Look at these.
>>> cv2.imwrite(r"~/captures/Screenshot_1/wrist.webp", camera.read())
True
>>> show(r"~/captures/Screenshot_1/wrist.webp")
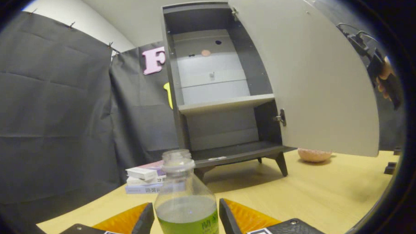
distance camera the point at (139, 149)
About 998 mm.
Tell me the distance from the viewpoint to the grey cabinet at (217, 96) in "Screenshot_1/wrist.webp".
About 785 mm.
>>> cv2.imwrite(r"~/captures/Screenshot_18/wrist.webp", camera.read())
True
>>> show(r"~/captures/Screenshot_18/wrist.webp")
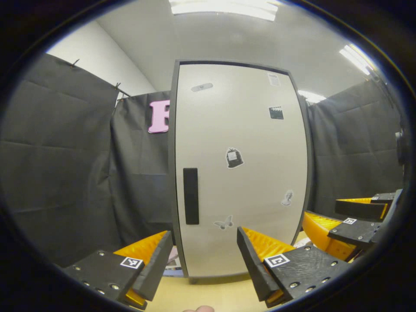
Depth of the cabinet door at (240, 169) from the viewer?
About 308 mm.
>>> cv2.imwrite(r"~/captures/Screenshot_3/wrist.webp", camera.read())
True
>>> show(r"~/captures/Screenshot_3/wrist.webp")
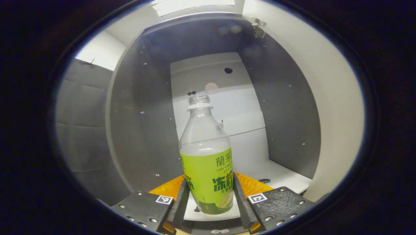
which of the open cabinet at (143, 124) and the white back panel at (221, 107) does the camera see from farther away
The white back panel.
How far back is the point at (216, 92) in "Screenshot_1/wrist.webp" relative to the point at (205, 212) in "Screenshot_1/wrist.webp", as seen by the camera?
About 679 mm.
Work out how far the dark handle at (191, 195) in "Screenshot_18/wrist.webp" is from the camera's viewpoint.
About 273 mm.
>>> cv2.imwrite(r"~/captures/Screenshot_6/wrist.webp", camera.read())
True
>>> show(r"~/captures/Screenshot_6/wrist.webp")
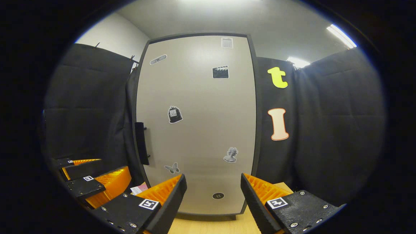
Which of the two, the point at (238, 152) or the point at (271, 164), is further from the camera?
The point at (271, 164).
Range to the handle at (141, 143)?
About 278 mm.
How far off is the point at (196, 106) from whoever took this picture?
About 300 mm.
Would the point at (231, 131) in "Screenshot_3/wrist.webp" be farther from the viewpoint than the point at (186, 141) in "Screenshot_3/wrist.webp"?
Yes.
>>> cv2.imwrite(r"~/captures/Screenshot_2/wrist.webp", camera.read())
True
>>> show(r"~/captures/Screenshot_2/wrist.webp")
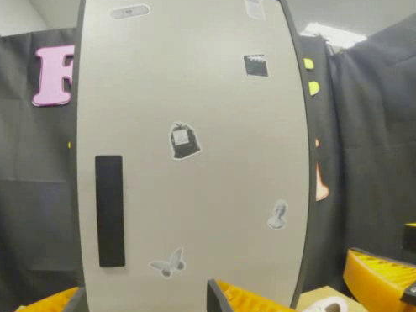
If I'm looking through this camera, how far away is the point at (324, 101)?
About 1264 mm.
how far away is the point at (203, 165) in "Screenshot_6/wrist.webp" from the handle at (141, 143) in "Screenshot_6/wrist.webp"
About 191 mm.
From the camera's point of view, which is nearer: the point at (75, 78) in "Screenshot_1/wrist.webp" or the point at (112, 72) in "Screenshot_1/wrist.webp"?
The point at (75, 78) in "Screenshot_1/wrist.webp".
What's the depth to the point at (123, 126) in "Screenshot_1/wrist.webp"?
About 1026 mm.
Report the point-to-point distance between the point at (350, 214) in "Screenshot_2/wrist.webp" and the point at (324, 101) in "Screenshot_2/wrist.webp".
About 624 mm.
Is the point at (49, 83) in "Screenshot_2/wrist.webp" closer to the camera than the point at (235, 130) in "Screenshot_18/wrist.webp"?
No.
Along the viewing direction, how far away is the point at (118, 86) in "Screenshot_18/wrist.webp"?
About 1050 mm.
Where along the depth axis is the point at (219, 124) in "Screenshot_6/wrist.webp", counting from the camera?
About 295 mm.
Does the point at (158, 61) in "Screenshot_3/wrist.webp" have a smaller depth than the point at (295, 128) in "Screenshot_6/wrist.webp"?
Yes.
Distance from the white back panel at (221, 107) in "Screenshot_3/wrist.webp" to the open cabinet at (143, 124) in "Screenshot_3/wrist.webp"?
About 296 mm.
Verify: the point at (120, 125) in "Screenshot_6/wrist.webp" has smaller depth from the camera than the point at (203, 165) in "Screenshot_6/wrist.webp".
No.
